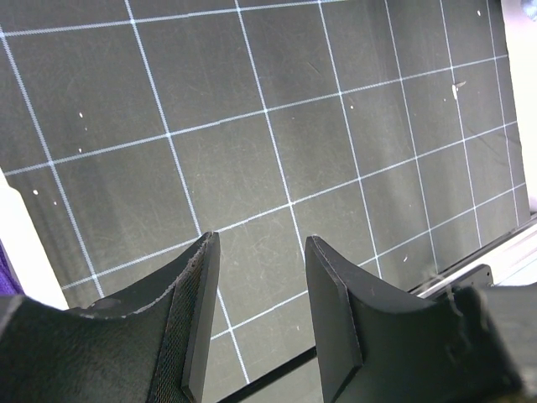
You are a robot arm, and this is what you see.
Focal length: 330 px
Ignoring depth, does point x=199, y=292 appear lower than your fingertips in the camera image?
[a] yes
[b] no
[a] yes

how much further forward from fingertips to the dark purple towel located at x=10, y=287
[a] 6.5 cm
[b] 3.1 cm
[b] 3.1 cm

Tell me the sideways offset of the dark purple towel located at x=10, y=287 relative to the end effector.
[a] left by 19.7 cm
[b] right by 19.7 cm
[a] left by 19.7 cm

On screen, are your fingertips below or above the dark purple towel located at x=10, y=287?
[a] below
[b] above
[b] above

